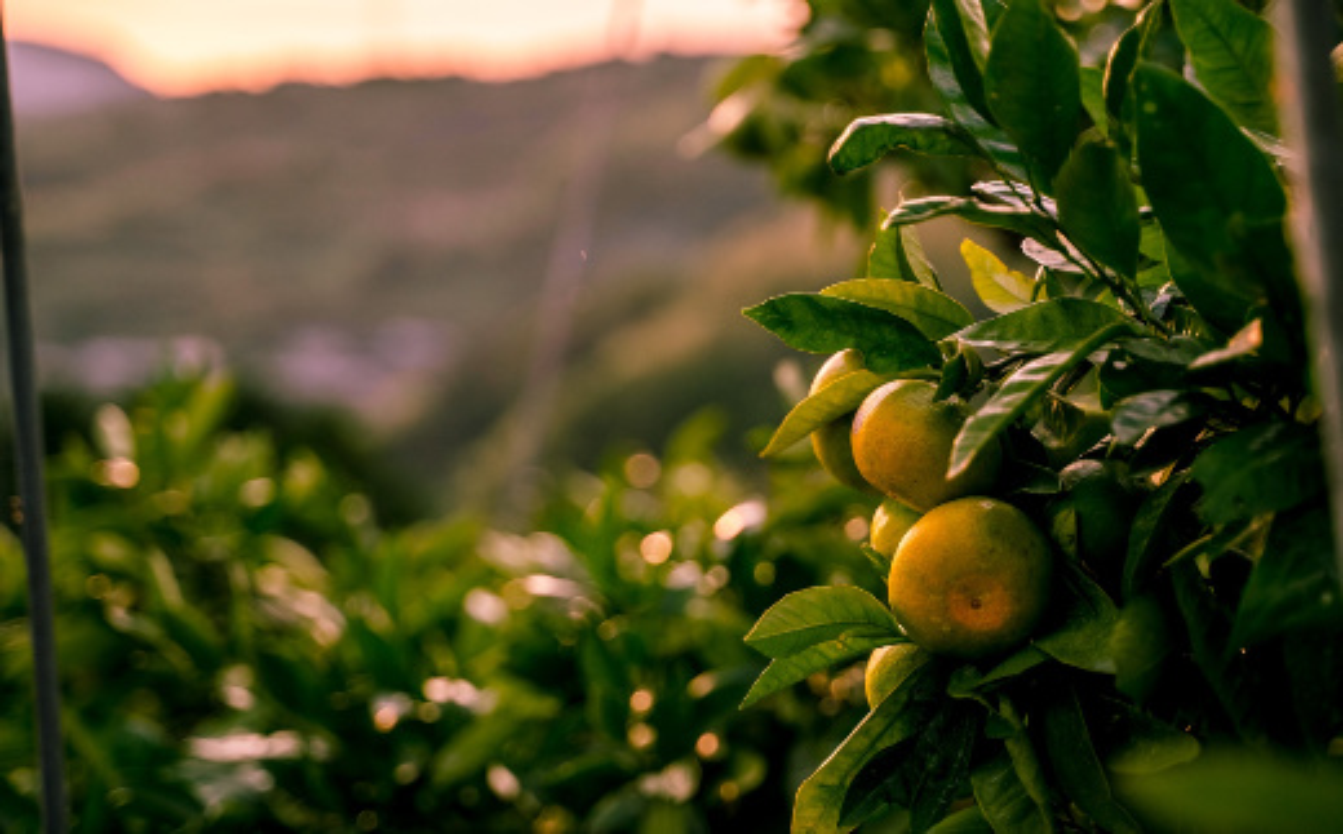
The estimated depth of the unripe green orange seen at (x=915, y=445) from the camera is 67 cm.
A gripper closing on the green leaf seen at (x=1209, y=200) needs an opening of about 4 cm.
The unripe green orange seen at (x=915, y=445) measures 6 cm across.
